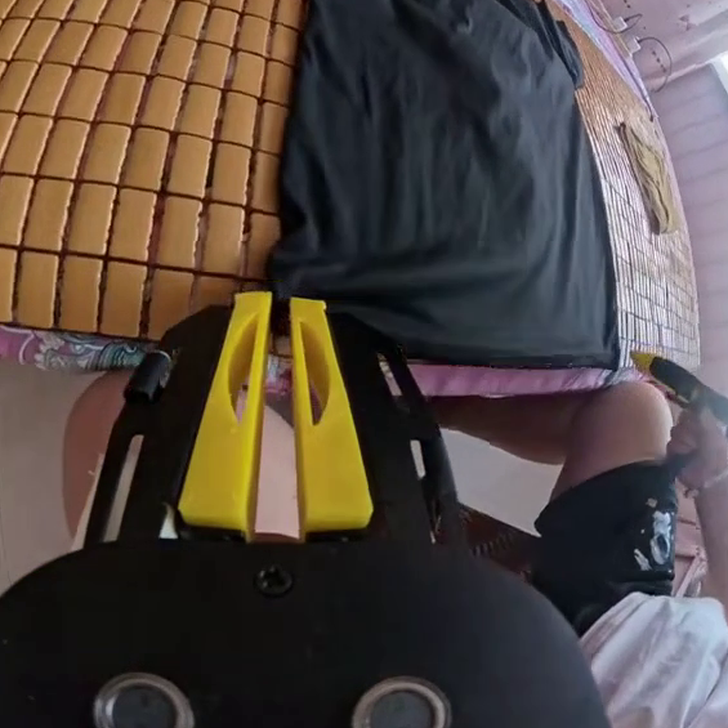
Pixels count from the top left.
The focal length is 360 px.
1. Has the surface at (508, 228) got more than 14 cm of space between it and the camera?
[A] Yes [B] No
[A]
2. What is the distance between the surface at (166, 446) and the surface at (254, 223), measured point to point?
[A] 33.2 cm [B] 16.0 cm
[B]
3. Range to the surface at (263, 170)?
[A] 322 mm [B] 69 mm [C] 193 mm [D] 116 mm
[C]
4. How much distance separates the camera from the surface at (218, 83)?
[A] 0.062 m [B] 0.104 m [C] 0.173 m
[C]
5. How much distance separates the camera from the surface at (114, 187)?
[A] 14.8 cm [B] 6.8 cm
[A]
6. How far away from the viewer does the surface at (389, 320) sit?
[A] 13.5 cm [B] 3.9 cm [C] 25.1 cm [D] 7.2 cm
[C]
